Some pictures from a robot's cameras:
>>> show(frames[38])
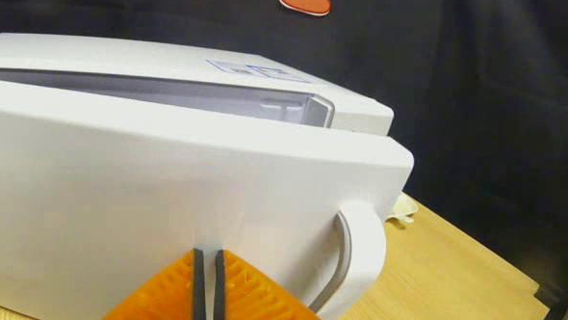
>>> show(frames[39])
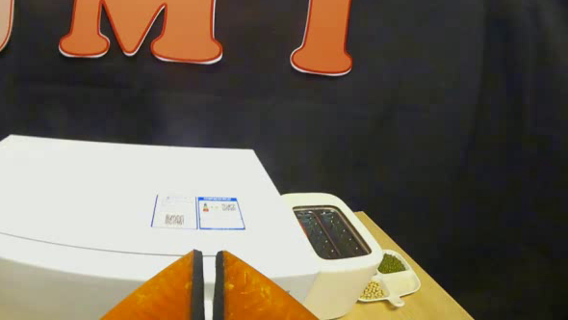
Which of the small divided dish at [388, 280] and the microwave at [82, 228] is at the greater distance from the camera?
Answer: My answer is the small divided dish.
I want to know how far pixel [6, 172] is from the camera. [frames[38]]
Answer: About 103 mm from the camera.
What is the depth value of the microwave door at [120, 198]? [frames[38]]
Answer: About 125 mm from the camera.
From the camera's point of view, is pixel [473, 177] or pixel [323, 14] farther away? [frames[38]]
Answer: Pixel [473, 177] is deeper.
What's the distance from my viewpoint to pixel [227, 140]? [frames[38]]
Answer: Close to 125 mm.
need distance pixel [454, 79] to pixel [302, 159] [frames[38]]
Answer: Looks like 946 mm.
